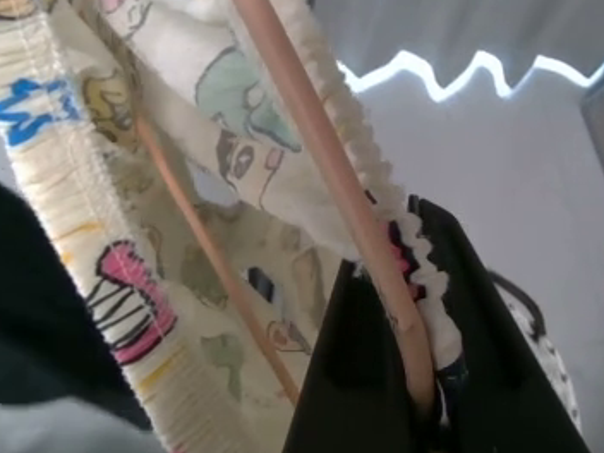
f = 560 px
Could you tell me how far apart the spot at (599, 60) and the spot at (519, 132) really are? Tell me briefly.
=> 0.29 m
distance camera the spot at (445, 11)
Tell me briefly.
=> Depth: 1.14 m.
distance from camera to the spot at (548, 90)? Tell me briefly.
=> Roughly 1.37 m.
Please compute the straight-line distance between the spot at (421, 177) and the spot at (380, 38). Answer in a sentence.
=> It's about 0.33 m.
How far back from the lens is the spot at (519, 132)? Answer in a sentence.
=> That's 1.34 m.
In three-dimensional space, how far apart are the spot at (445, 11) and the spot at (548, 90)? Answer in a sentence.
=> It's about 0.42 m.
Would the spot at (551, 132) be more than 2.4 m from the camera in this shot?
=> No.
